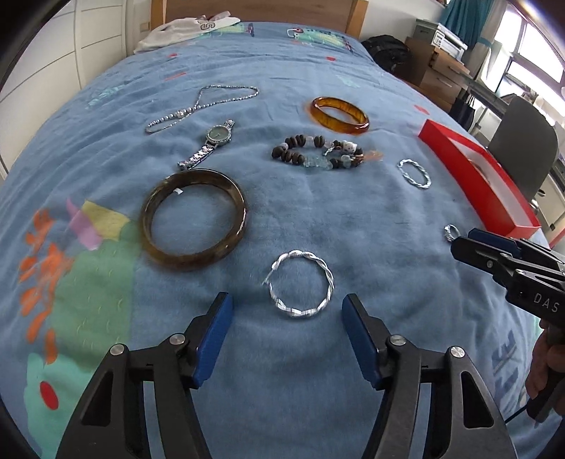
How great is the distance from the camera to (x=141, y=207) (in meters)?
0.125

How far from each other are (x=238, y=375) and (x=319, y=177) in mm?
147

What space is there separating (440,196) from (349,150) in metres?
0.106

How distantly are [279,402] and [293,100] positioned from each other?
0.299 meters

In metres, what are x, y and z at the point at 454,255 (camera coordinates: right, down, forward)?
(0.130, 0.011, 0.133)

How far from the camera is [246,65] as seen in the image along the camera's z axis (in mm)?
331

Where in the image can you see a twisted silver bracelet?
[300,282]

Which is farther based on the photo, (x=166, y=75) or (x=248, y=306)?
(x=166, y=75)

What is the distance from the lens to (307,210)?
14.8 centimetres

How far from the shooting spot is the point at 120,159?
146 millimetres

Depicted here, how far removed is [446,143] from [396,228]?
0.618 ft

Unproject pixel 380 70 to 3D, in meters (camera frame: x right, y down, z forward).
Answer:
(0.416, -0.758, 0.679)

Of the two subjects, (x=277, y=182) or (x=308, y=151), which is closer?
(x=277, y=182)

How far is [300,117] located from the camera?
212 millimetres

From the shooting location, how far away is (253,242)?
0.131m

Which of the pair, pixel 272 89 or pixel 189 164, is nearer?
pixel 189 164

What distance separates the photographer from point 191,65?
12.78 inches

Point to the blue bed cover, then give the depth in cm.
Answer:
[353, 218], 15.0 cm

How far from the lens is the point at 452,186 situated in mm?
193
